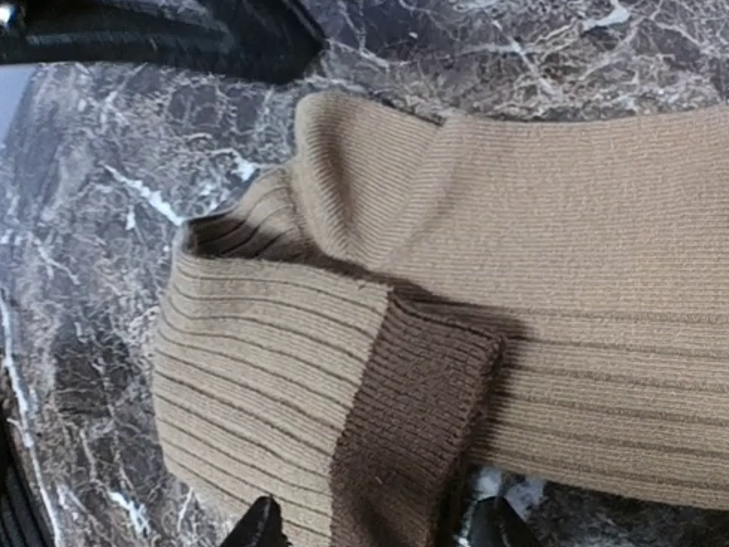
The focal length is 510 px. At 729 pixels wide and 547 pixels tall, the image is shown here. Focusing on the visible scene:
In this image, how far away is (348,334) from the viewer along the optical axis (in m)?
0.11

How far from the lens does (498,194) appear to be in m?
0.11

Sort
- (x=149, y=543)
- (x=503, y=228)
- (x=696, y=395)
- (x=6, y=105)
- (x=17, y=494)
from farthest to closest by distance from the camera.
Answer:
(x=6, y=105) → (x=17, y=494) → (x=149, y=543) → (x=503, y=228) → (x=696, y=395)

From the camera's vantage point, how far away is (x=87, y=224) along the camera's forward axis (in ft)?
0.74

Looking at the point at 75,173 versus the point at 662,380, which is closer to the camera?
the point at 662,380

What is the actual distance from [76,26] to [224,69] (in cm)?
3.4

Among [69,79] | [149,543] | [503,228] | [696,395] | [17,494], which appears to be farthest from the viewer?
[69,79]

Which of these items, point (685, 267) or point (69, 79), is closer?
point (685, 267)

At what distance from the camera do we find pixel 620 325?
8.9 cm

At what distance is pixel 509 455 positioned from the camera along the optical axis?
0.312ft

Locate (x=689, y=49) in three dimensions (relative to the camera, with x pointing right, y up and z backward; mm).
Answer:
(71, 49, -88)

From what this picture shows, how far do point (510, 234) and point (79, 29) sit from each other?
100 millimetres

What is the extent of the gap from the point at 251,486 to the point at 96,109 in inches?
8.90

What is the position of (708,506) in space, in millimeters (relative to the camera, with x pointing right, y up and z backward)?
(64, -44, -74)

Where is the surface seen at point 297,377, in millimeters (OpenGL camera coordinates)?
(-16, -25, -119)

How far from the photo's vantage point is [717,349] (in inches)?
3.10

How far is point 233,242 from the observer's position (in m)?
0.14

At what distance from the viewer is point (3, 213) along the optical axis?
32.6 centimetres

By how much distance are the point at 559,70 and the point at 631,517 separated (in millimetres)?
97

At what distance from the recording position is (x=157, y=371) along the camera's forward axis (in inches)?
5.66

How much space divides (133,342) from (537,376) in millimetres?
150

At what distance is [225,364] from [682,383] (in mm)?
108
